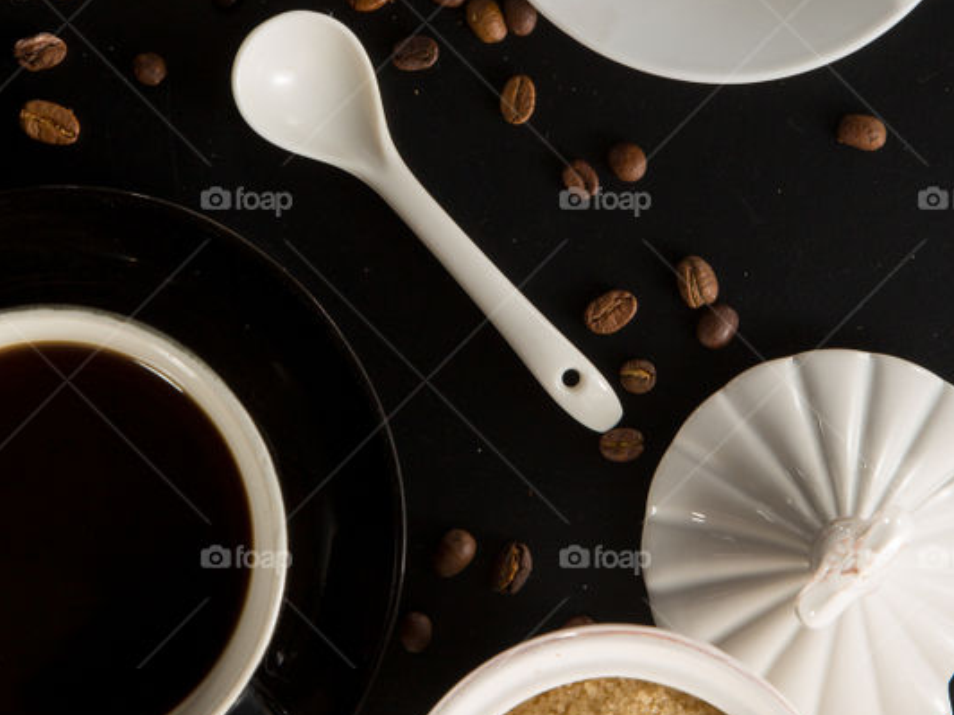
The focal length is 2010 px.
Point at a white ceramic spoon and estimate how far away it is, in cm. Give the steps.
Position in the image: (350, 137)
Edge pixels: (255, 31), (612, 425)
Apparent size = √((612 - 255)² + (425 - 31)²) = 532 px
True size ≈ 11.2 cm
Distance = focal length · true size / apparent size = 2010 · 11.2 / 532 = 42.3 cm
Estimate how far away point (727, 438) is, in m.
0.43
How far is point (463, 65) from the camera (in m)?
0.44
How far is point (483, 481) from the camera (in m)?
0.43
